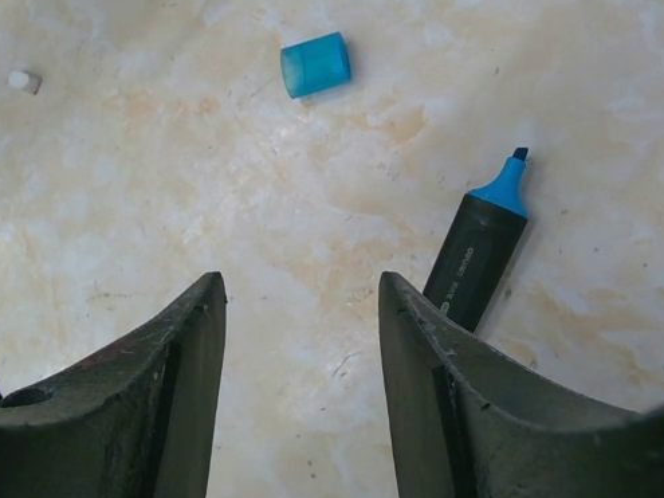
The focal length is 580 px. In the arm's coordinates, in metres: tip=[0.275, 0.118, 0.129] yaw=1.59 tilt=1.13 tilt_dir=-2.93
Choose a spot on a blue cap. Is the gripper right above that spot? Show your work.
Blue cap: pixel (315, 61)
Spot straight below the gripper: (407, 307)
Gap right in the image ~ -0.037 m
Gap up in the image ~ 0.118 m
Image right, in the arm's axes = (cos(yaw), sin(yaw)) = (cos(1.59), sin(1.59)) = (-0.019, 1.000)
Image up, in the arm's axes = (-sin(yaw), cos(yaw)) = (-1.000, -0.019)
Move = gap right * image right + gap up * image up = -0.037 * (-0.019, 1.000) + 0.118 * (-1.000, -0.019) = (-0.117, -0.039) m
Goal = tip + move = (0.275, 0.118) + (-0.117, -0.039) = (0.158, 0.079) m
Length of the move = sqrt((-0.117)**2 + (-0.039)**2) = 0.123 m
Lined up (within 0.02 m)? 0.123 >= 0.02, so no
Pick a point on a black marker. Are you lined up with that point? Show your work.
Black marker: pixel (486, 232)
Spot straight below the gripper: (407, 307)
Gap right in the image ~ 0.038 m
Gap up in the image ~ 0.028 m
Image right, in the arm's axes = (cos(yaw), sin(yaw)) = (cos(1.59), sin(1.59)) = (-0.019, 1.000)
Image up, in the arm's axes = (-sin(yaw), cos(yaw)) = (-1.000, -0.019)
Move = gap right * image right + gap up * image up = 0.038 * (-0.019, 1.000) + 0.028 * (-1.000, -0.019) = (-0.029, 0.037) m
Goal = tip + move = (0.275, 0.118) + (-0.029, 0.037) = (0.246, 0.155) m
Length of the move = sqrt((-0.029)**2 + 0.037**2) = 0.047 m
Lined up (within 0.02 m)? 0.047 >= 0.02, so no
